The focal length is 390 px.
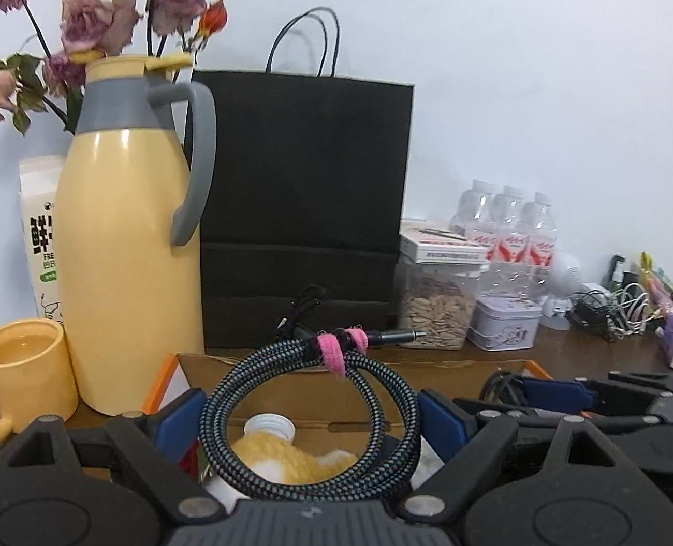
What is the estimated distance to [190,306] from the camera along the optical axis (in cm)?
32.2

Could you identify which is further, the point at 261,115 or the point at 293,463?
the point at 261,115

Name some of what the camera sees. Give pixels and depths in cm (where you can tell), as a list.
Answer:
- yellow thermos jug [129, 264]: 26.9 cm
- open cardboard box [450, 368]: 32.9 cm
- black paper bag [305, 202]: 43.4 cm
- yellow plush toy [284, 458]: 21.7 cm
- pink tie [336, 350]
- coiled braided cable [383, 383]

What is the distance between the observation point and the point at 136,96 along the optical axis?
25.5cm

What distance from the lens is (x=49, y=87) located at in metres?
0.311

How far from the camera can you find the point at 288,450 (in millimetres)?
224

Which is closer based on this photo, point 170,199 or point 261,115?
point 170,199

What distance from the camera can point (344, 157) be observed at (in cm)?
42.3

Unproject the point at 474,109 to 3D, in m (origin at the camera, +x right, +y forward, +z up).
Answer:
(0.218, 0.544, 0.258)

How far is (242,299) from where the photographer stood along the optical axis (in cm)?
44.7

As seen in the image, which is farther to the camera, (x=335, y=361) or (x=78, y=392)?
(x=78, y=392)

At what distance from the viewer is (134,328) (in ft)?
0.924

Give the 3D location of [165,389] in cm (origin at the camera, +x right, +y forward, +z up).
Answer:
(-12.3, 25.2, -8.3)

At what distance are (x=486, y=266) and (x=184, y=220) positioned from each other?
0.363 m

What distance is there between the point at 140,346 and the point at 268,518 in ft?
0.917

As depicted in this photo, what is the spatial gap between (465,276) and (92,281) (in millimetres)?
401

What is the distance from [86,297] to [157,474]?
26.2 centimetres

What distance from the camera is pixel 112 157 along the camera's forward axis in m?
0.252
